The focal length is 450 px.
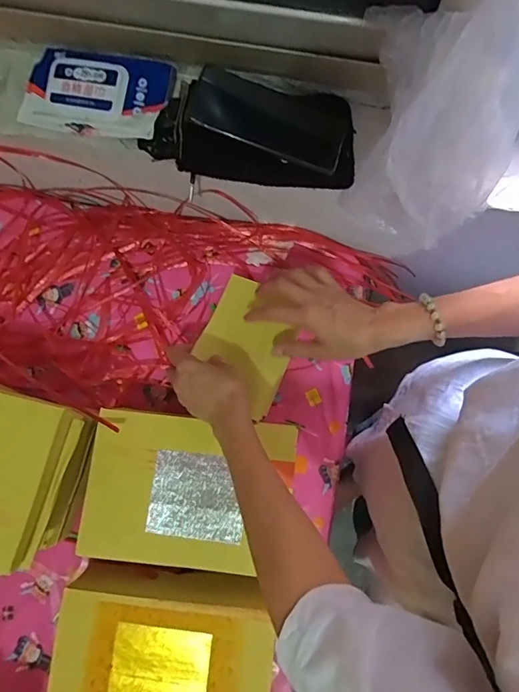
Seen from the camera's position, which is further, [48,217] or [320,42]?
[48,217]

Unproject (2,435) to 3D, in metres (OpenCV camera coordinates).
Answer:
(-0.252, 0.088, 0.442)

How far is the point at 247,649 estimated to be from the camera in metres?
0.477

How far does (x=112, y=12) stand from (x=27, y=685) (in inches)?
30.32

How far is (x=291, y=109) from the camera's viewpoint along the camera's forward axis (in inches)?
21.85

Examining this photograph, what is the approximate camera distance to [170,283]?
24.93 inches

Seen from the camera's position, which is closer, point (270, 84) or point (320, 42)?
point (320, 42)

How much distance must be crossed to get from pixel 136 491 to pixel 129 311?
0.245 m

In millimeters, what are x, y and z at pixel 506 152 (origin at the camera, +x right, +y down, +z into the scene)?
(210, -165, 384)

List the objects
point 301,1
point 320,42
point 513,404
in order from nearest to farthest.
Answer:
point 513,404
point 320,42
point 301,1

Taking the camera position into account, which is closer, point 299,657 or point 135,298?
point 299,657

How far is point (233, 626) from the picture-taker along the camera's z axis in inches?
18.98

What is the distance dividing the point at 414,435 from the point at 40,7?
0.601 metres

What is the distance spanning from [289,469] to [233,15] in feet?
1.565

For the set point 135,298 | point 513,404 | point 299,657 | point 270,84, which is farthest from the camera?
point 135,298

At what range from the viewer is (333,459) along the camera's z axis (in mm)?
589

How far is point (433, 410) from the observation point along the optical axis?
1.509 feet

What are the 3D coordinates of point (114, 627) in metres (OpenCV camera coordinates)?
(-0.155, 0.301, 0.481)

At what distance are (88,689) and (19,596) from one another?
0.168 meters

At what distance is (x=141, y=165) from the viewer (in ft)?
1.818

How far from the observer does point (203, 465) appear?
50.9 centimetres

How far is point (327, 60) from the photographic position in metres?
0.479

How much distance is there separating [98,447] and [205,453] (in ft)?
0.384
